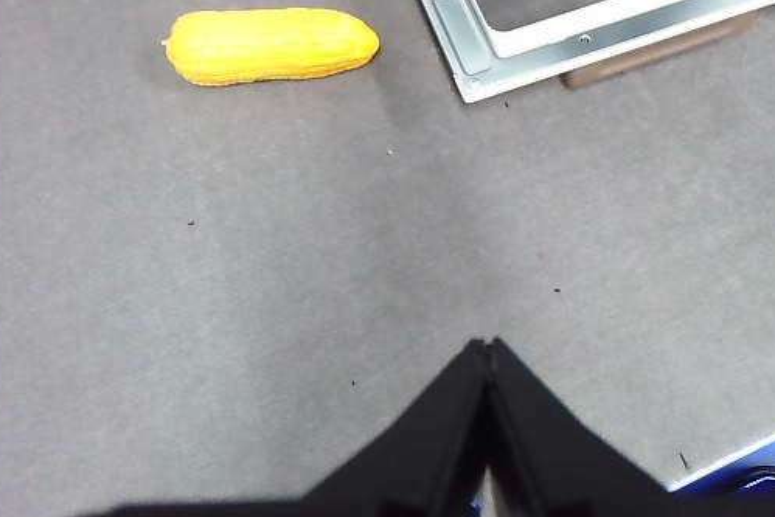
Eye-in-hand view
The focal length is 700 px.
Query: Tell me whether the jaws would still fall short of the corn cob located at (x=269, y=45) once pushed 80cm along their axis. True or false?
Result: false
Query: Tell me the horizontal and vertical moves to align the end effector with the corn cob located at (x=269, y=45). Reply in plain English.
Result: About 14.1cm to the left and 1.6cm up.
